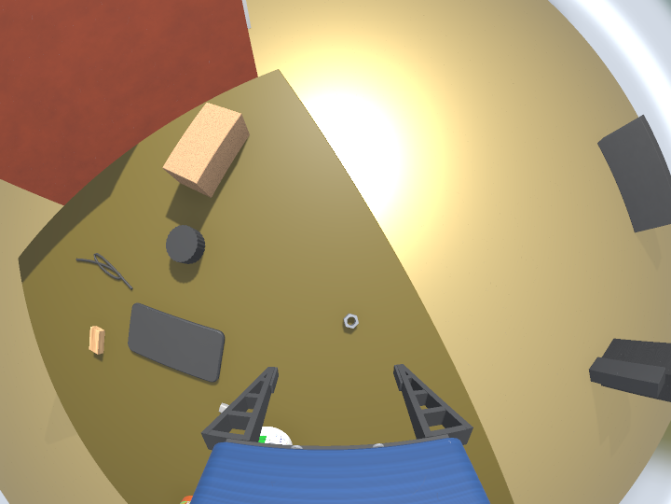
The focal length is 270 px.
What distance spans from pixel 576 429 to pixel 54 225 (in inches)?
96.09

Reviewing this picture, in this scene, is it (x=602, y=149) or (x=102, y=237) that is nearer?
(x=102, y=237)

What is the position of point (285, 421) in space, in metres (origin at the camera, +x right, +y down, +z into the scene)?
(-0.064, 0.219, 0.301)

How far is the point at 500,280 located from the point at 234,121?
1158 millimetres

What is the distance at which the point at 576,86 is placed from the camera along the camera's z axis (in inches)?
52.80

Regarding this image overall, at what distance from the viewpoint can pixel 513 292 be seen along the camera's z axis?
1031 millimetres

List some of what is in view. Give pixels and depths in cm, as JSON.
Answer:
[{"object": "box", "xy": [207, 148], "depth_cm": 28.5}, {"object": "cap", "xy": [184, 245], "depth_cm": 29.5}, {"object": "phone", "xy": [176, 343], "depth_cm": 29.5}, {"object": "block", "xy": [97, 340], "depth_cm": 27.4}, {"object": "nut", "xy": [355, 322], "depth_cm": 31.8}]

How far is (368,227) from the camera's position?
1.125 ft

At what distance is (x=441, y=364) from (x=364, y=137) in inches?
37.96

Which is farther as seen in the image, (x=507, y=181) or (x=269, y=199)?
(x=507, y=181)

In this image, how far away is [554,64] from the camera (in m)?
1.340

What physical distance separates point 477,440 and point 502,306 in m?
0.868

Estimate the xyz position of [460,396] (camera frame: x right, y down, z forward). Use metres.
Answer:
(0.179, 0.206, 0.323)

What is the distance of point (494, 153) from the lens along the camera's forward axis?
1.116 meters

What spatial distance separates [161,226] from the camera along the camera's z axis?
1.050ft

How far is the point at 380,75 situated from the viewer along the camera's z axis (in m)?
1.118

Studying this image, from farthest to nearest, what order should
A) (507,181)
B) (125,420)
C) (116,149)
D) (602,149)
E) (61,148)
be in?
(602,149)
(507,181)
(116,149)
(61,148)
(125,420)

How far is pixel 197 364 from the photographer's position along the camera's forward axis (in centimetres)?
29.4
